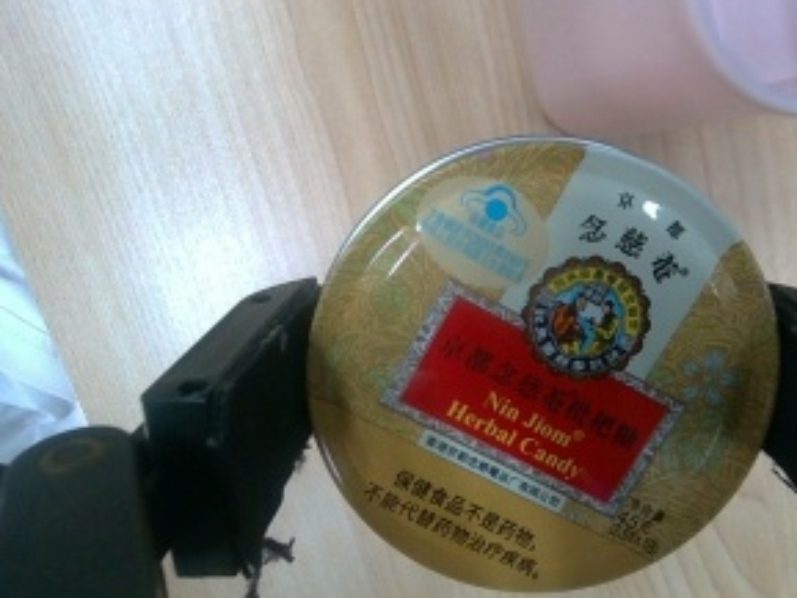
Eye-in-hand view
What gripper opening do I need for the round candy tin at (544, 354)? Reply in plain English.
Around 6.6 cm, I'd say.
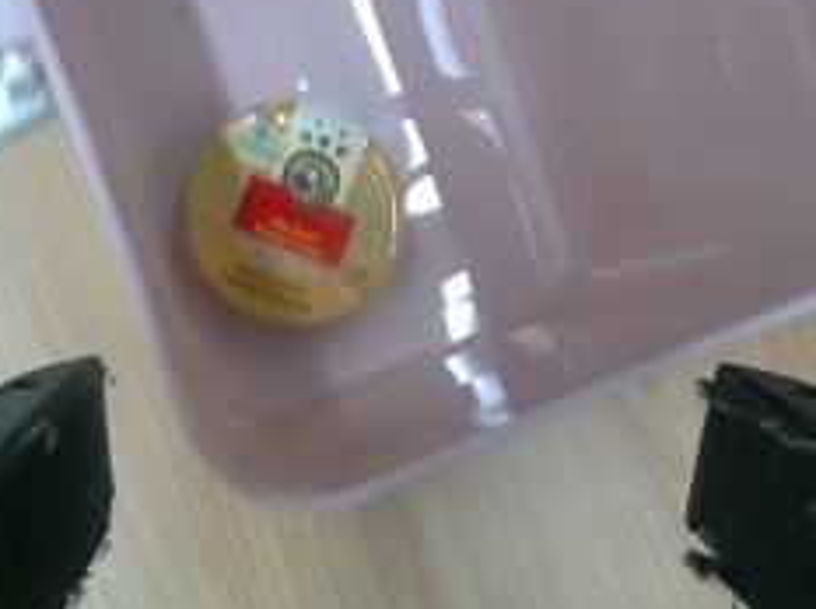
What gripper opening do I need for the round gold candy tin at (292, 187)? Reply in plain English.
Around 6.5 cm, I'd say.
